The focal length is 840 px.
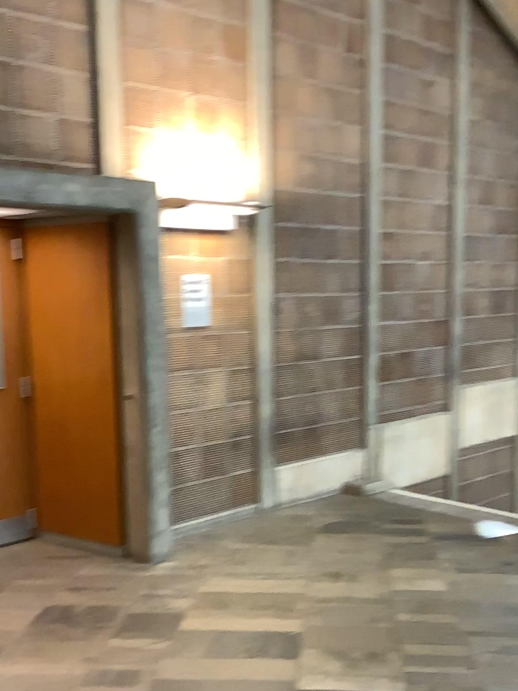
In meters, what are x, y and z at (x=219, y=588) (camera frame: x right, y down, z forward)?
(-0.21, 1.31, 4.47)

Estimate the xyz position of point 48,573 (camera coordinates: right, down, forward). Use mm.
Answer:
(-1215, 1310, 4817)

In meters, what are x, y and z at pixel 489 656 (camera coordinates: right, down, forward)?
(1.01, 1.36, 3.58)

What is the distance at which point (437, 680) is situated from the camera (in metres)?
3.38

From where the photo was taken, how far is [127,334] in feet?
16.3

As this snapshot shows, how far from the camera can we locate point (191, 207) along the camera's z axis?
5.07 metres

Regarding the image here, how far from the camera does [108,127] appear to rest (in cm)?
502

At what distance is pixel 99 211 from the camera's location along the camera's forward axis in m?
4.74

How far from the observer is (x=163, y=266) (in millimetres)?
5001

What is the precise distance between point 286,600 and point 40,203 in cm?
240

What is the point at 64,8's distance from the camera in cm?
482

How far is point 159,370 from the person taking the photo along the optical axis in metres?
4.97

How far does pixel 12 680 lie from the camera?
348cm
